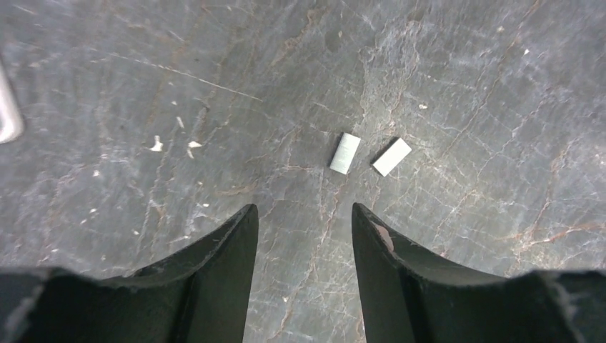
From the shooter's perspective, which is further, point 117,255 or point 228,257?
point 117,255

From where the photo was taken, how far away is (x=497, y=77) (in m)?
0.211

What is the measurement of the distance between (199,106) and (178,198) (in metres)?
0.065

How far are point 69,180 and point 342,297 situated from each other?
208 mm

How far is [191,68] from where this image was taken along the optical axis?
0.665ft

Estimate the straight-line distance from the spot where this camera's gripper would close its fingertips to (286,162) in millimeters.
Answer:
70

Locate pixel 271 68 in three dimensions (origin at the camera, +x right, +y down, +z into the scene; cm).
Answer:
(-2.4, -6.9, 20.5)

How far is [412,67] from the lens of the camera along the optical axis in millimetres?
208

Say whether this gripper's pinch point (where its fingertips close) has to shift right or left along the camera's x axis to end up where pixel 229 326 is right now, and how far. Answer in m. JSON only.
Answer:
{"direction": "left", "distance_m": 0.022}

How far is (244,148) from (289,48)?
0.073 m

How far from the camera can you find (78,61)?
0.199m

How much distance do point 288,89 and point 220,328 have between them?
15.8cm

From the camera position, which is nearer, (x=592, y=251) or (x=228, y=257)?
(x=228, y=257)

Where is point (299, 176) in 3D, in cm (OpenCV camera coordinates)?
(-0.6, 0.3, 21.5)

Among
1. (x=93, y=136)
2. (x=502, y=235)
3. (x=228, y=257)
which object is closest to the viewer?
(x=228, y=257)

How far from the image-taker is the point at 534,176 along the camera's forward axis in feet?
0.726

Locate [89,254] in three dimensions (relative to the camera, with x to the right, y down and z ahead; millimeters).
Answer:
(-154, 58, 216)

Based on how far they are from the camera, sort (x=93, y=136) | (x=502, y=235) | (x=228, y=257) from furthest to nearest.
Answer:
(x=502, y=235) > (x=93, y=136) > (x=228, y=257)

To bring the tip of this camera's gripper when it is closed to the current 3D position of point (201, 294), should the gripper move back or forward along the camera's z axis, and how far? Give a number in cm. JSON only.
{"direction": "back", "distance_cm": 8.0}

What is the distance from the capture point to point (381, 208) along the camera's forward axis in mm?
220

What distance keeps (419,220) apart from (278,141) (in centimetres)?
11.5

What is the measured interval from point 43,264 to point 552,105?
1.232 feet

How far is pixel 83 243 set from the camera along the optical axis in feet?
0.705

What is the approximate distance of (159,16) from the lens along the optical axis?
7.79 inches

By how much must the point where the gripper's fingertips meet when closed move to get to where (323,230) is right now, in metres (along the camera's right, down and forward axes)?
(0.013, 0.023, 0.071)

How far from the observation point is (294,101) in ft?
0.683
